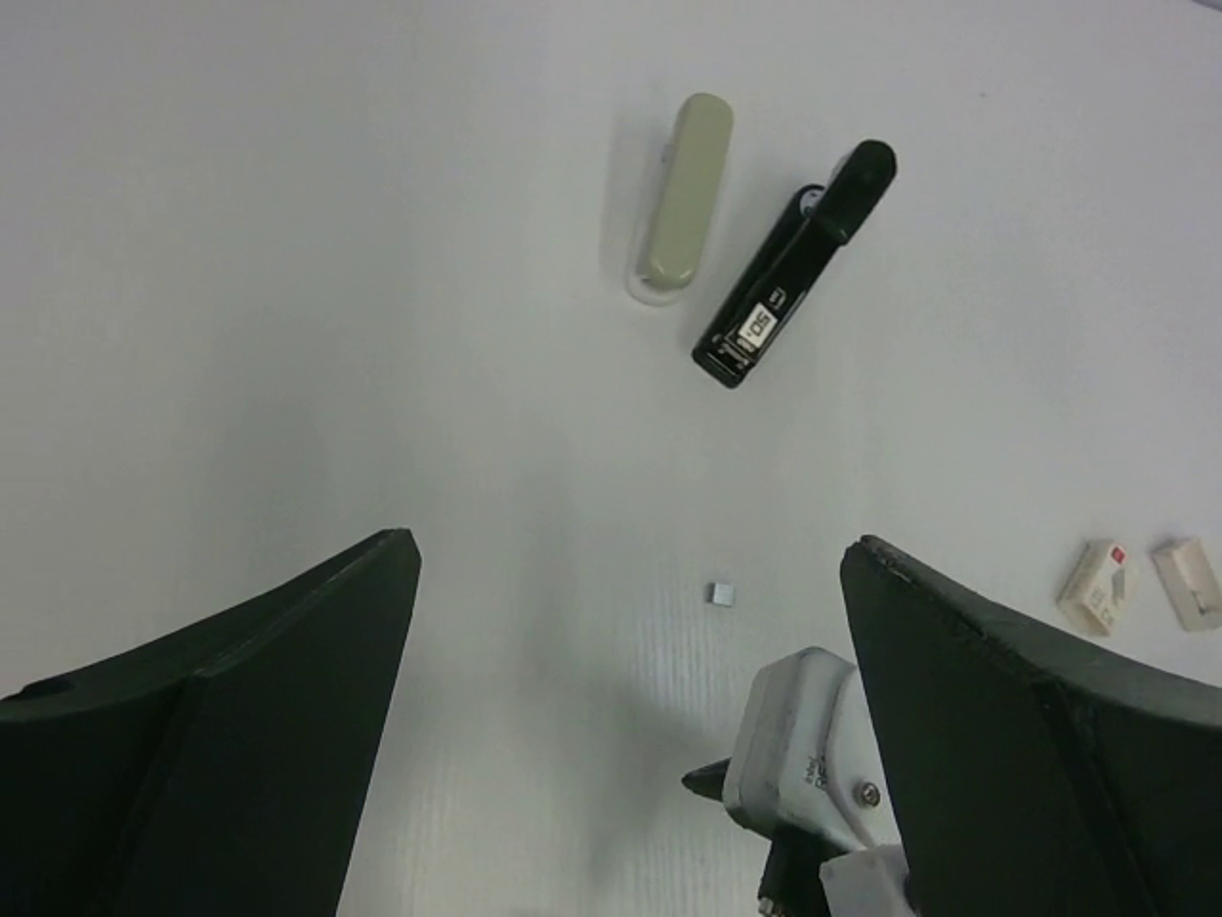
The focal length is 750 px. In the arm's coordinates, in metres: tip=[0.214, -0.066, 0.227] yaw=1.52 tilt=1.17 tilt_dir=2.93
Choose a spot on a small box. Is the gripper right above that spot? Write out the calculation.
Small box: pixel (1093, 600)
Where the gripper would land: (472, 620)
Error right in the image ≈ 0.365 m
Error up in the image ≈ 0.017 m
Image right, in the arm's axes = (cos(yaw), sin(yaw)) = (cos(1.52), sin(1.52)) = (0.051, 0.999)
Image up, in the arm's axes = (-sin(yaw), cos(yaw)) = (-0.999, 0.051)
Move = error right × image right + error up × image up = 0.365 × (0.051, 0.999) + 0.017 × (-0.999, 0.051) = (0.002, 0.366) m
New position = tip + move = (0.214, -0.066) + (0.002, 0.366) = (0.216, 0.300) m
Distance to move = √(0.002² + 0.366²) = 0.366 m
Lined up (within 0.02 m)? 0.366 ≥ 0.02, so no
